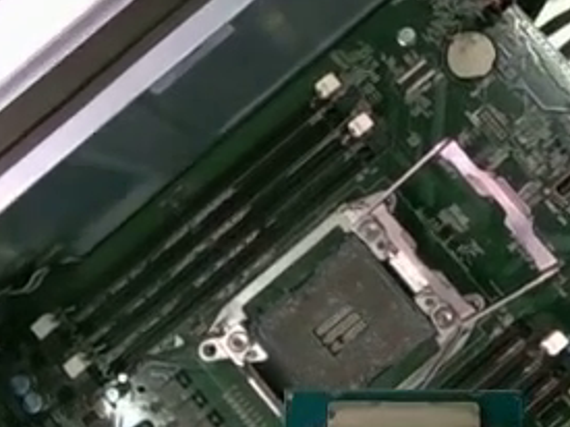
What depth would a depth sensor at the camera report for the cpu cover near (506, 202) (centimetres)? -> 33
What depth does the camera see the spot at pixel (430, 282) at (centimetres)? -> 33
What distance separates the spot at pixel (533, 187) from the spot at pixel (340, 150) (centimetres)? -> 8
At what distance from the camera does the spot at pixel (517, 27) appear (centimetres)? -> 34
